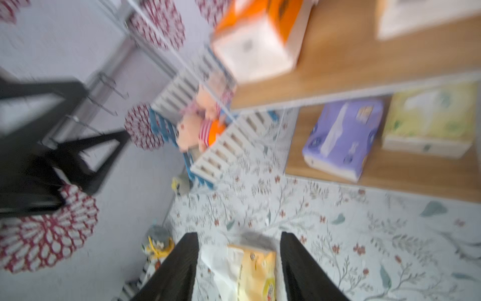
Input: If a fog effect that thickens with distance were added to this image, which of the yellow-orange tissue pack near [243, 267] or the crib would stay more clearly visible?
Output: the yellow-orange tissue pack
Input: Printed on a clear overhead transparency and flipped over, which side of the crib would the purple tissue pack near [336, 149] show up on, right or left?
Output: left
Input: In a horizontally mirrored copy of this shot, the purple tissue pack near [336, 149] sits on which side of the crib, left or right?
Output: left
